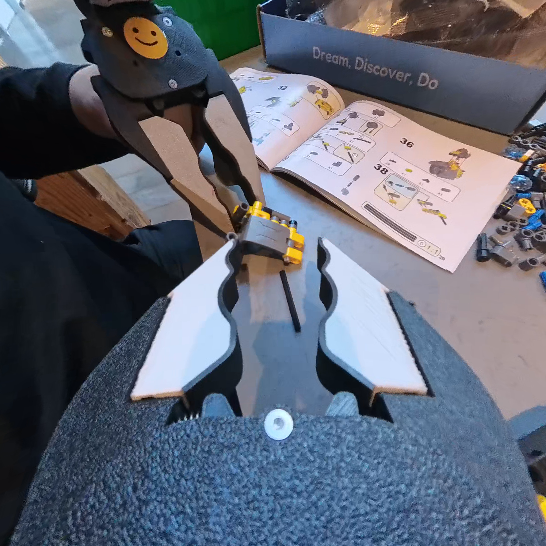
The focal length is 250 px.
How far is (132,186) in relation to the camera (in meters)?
1.310

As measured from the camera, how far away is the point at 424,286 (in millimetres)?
173

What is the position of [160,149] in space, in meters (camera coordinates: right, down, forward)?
(-0.077, -0.086, 0.170)

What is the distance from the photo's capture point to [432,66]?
0.222m

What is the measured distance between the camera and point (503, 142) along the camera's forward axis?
0.224 meters

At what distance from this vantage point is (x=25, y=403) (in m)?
0.128

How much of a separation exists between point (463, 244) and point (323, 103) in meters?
0.205

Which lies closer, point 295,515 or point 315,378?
point 295,515

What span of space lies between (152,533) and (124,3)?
0.249 m

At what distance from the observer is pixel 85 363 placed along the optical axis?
0.157 m

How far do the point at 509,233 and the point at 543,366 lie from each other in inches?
3.85

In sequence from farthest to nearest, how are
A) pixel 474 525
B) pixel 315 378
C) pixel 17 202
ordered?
1. pixel 17 202
2. pixel 315 378
3. pixel 474 525

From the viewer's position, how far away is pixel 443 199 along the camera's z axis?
201 millimetres

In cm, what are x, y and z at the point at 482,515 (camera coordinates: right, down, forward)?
(3.4, 4.0, 4.0)

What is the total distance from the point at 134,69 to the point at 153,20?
39 millimetres

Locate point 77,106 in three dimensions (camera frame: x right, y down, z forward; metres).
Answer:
(-0.173, -0.148, 0.220)

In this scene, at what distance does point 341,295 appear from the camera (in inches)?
3.63

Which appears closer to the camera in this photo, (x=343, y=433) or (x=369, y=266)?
(x=343, y=433)

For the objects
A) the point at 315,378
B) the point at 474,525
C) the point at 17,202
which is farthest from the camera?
the point at 17,202

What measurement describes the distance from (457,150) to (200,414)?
28.2 cm

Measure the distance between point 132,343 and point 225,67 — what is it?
42.9 cm

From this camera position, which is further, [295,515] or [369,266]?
[369,266]

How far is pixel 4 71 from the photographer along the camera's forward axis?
0.229m
